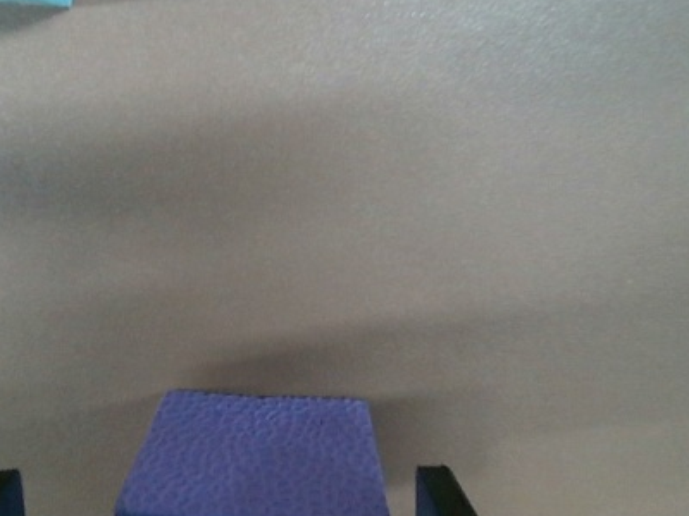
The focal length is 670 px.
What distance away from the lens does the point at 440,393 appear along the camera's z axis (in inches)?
7.76

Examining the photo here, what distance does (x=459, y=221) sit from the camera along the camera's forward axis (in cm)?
18.4

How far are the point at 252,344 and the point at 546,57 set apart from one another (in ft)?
0.359

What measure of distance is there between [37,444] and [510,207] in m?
0.155

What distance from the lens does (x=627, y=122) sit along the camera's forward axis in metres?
0.179

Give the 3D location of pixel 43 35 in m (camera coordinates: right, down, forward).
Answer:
(-0.078, -0.058, 0.164)

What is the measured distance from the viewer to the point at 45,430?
0.194 metres

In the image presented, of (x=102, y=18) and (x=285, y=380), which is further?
(x=285, y=380)

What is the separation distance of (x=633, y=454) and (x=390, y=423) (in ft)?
0.234

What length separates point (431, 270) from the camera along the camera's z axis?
18.7cm

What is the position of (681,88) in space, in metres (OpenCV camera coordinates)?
(0.085, -0.043, 0.178)

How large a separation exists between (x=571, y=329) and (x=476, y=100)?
6.9 centimetres

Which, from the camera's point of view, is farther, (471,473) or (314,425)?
(471,473)

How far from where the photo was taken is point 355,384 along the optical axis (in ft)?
0.639

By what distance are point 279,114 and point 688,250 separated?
11.5 cm

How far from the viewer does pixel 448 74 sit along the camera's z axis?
173mm

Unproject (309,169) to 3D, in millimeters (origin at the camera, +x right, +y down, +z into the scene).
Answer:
(-10, -24, 177)

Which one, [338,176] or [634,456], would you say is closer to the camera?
[338,176]

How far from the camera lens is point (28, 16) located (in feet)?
0.533

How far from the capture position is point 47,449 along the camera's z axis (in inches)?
7.70

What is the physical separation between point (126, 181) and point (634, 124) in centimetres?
13.4
